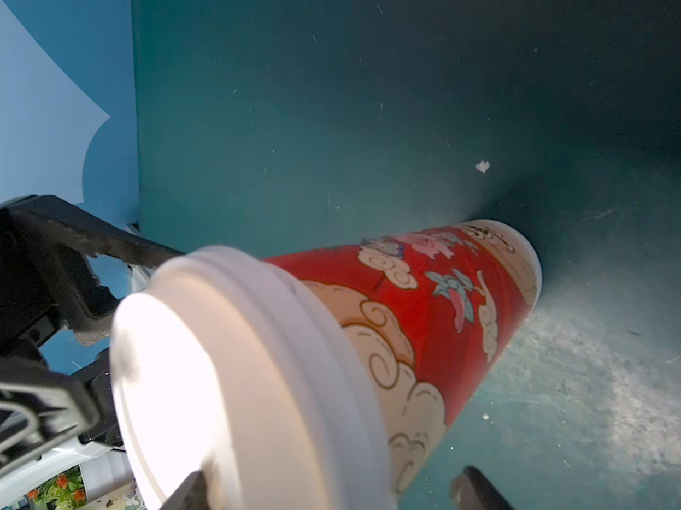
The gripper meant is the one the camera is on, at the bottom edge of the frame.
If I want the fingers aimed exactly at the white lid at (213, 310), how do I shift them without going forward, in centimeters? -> Left 2.3 cm / up 5.1 cm
